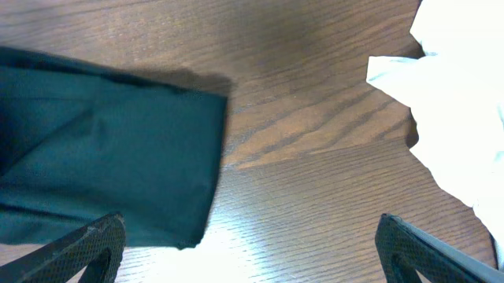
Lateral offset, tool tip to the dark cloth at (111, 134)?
Left: 141 millimeters
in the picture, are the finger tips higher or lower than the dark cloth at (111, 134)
Lower
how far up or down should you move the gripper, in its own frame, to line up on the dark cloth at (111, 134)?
Down: 30 millimeters
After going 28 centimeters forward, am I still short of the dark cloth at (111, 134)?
No
